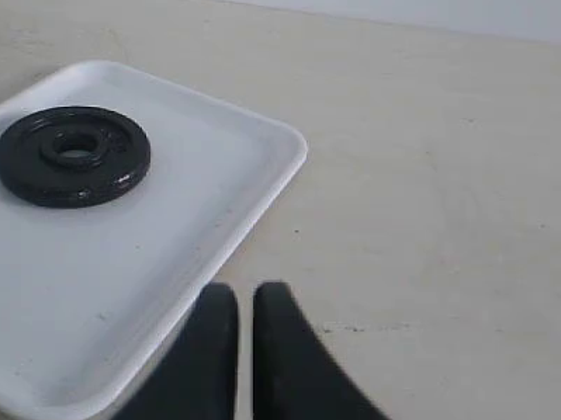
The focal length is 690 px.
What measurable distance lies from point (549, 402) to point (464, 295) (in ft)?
0.224

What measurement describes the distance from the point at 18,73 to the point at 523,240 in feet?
1.224

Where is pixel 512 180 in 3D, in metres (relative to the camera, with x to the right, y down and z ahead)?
(0.157, -0.021, 0.478)

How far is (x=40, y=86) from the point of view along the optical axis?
48.4 centimetres

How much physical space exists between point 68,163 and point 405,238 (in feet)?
0.671

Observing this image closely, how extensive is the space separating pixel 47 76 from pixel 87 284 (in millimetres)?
223

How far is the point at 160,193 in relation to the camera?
420 millimetres

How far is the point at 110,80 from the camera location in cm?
51.4

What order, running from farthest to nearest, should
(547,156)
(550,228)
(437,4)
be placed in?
(437,4) → (547,156) → (550,228)

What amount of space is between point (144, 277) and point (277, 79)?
9.62 inches

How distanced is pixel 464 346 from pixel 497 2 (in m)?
0.405

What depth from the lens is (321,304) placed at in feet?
1.196

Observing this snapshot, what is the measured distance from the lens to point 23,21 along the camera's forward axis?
1.897 feet

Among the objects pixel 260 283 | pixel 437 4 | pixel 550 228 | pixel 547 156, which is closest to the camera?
pixel 260 283

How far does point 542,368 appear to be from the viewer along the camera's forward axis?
35.2 cm

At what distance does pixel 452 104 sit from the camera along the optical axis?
21.76 inches

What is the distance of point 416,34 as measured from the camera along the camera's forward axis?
655 mm

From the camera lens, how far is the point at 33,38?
55.8 cm

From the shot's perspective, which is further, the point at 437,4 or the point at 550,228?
the point at 437,4

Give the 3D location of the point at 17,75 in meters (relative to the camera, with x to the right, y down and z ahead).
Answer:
(-0.198, -0.101, 0.509)

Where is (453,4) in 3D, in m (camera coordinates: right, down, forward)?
(0.164, -0.194, 0.649)

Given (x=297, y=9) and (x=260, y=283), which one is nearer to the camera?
(x=260, y=283)

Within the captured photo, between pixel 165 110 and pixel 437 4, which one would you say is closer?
pixel 165 110
